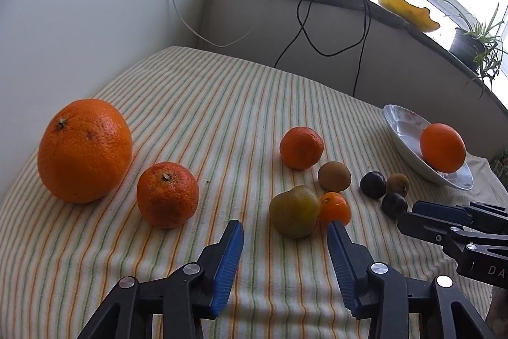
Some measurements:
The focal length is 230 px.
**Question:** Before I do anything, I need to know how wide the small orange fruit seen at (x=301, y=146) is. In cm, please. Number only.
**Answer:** 3.7

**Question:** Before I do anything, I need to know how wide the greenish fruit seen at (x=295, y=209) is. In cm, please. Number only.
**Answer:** 3.2

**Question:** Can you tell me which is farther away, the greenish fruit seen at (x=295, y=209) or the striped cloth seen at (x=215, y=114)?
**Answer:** striped cloth

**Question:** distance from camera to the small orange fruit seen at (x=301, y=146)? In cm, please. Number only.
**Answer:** 18.3

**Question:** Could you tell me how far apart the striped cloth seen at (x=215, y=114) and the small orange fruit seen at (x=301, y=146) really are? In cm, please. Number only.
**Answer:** 9.7

